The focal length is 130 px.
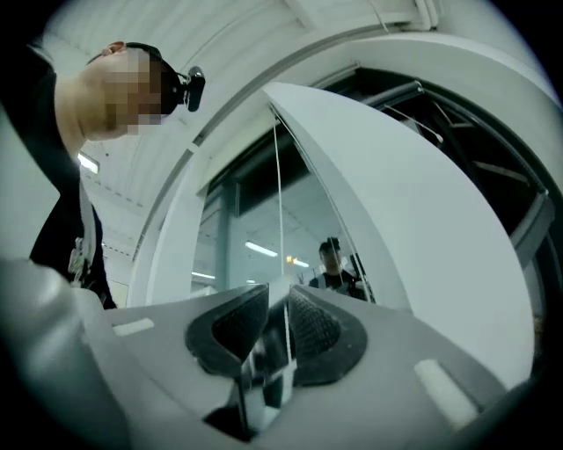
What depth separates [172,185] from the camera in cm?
135.5

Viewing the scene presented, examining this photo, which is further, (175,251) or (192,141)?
(192,141)

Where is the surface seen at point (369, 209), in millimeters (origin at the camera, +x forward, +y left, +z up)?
(88, -65, 9)

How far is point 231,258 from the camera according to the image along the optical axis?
90.8cm

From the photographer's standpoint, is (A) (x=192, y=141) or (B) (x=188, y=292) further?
(A) (x=192, y=141)

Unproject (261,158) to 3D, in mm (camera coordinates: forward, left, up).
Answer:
(1193, 184, 603)

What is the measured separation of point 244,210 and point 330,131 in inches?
41.58

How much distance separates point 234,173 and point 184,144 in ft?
2.022

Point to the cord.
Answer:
(280,204)

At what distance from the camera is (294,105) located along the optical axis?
0.782ft

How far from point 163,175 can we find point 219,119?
37.48 inches

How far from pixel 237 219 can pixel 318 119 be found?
3.537 ft

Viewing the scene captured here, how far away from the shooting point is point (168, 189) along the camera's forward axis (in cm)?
142.2

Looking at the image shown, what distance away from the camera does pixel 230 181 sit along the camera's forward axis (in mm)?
1345

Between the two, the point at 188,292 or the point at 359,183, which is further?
the point at 188,292

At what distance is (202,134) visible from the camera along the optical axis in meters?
1.137

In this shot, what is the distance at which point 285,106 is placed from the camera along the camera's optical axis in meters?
0.259

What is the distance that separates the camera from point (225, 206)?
117.6cm
